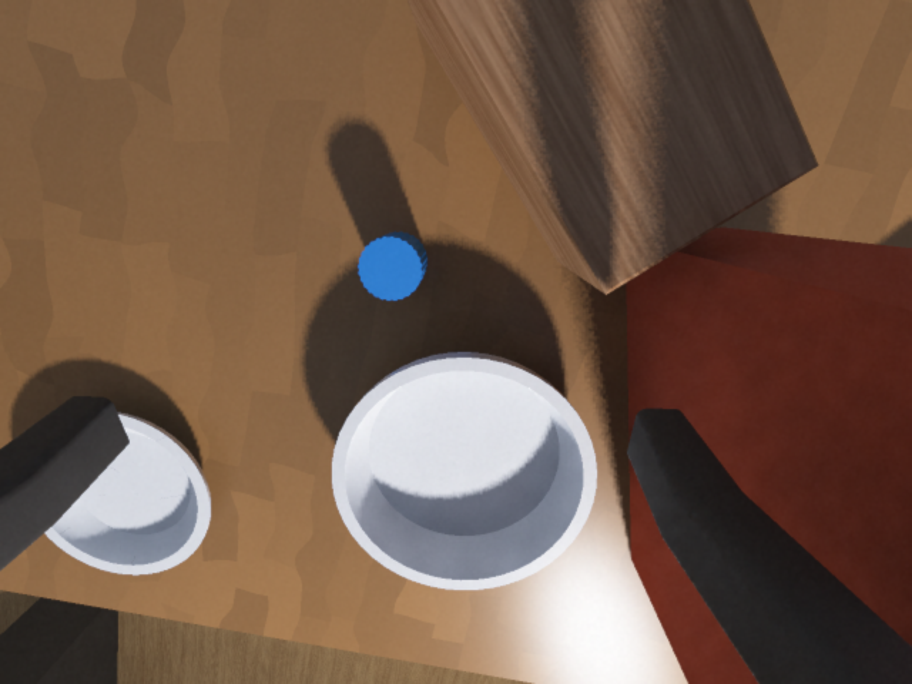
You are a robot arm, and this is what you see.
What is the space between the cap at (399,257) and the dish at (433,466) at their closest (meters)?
approximately 0.02 metres

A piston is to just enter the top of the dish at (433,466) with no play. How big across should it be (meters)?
approximately 0.07 metres

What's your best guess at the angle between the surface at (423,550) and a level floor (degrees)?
approximately 74 deg

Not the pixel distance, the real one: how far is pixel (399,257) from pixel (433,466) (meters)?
approximately 0.08 metres

